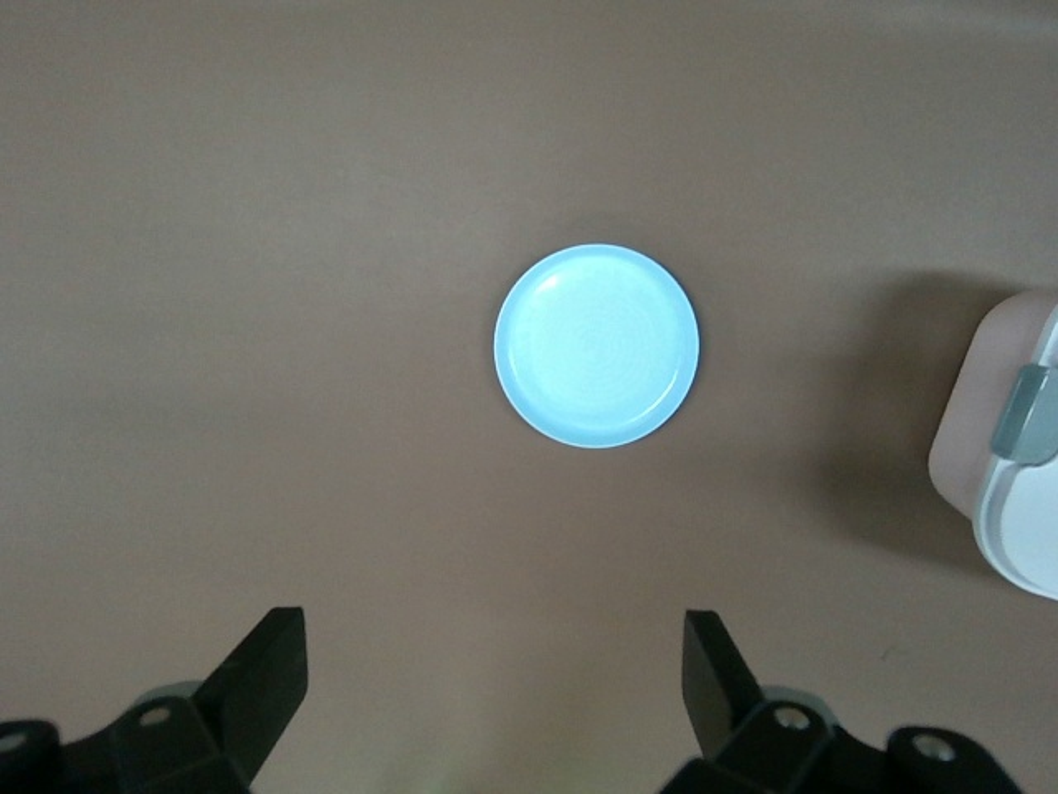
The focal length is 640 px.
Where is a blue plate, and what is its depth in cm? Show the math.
Position in the image: (595, 346)
Edges: (493, 345), (700, 345)
Apparent span = 700 - 493 = 207 px
True span ~ 18.9 cm
Distance = focal length * true span / apparent span = 640 * 18.9 / 207 = 58.4 cm
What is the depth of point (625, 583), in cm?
64.3
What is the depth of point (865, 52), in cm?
53.1
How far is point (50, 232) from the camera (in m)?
0.654
